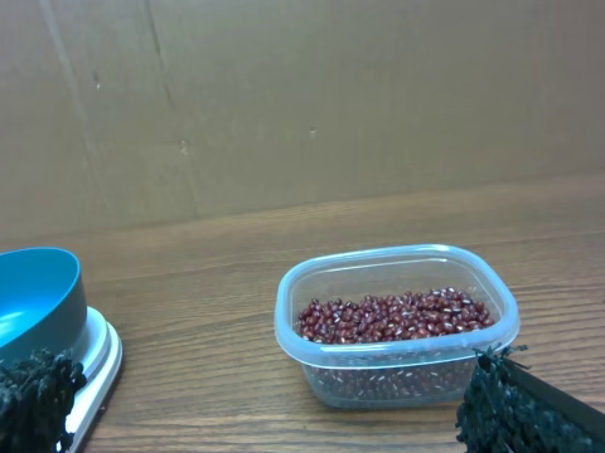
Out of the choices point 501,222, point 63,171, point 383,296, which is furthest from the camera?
point 63,171

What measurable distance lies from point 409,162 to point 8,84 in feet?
1.935

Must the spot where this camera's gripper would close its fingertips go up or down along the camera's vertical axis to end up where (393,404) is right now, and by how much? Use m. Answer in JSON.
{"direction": "down", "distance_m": 0.090}

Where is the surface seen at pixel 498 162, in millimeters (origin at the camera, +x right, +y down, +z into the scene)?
(287, -94, 619)

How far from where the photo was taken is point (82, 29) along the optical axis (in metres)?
0.523

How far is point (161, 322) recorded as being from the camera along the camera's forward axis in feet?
1.361

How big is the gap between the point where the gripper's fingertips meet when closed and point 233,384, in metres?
0.260

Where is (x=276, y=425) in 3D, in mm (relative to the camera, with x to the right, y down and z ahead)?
(-19, 144, 293)

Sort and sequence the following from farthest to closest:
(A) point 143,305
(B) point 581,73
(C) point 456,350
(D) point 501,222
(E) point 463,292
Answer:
(B) point 581,73 → (D) point 501,222 → (A) point 143,305 → (E) point 463,292 → (C) point 456,350

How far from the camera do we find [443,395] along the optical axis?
28.4 cm

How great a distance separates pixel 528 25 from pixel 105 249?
65.1 cm

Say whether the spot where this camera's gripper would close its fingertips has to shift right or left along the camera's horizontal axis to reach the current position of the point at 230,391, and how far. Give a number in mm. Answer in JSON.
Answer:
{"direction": "left", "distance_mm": 51}

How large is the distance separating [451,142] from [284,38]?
27.9cm

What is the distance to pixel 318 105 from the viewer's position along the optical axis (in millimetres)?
575

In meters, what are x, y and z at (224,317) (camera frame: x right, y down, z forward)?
(-0.079, 0.093, 0.412)

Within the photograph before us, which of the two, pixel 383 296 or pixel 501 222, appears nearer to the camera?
pixel 383 296

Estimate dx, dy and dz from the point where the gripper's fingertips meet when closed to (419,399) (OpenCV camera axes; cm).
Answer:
(8.6, 8.4, 19.0)

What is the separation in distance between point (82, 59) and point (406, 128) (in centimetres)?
46.3

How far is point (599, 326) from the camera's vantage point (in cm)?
34.4

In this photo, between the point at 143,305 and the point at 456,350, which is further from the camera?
the point at 143,305

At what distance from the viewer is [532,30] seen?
541mm

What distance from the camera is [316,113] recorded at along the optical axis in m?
0.580

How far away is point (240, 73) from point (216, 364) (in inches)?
15.23

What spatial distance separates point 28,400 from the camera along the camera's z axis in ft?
0.242

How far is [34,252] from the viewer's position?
1.190 ft

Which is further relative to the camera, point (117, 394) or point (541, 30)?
point (541, 30)

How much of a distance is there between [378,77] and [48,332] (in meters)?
0.489
